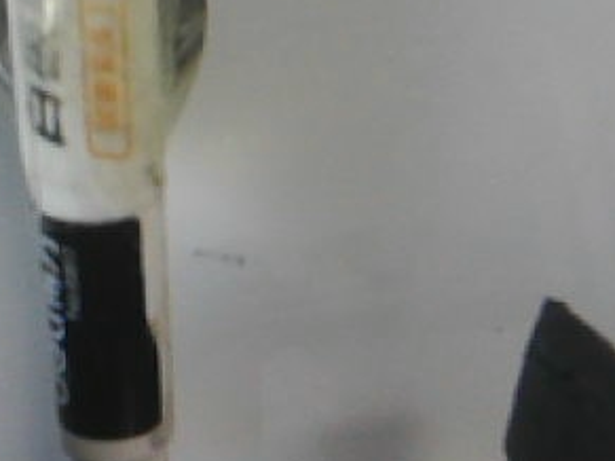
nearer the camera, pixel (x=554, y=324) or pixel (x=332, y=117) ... pixel (x=554, y=324)
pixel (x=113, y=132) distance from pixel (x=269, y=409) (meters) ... 0.059
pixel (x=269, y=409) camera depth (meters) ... 0.161
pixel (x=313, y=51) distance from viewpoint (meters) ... 0.142
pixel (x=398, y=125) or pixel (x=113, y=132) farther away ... pixel (x=398, y=125)
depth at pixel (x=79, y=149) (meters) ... 0.119
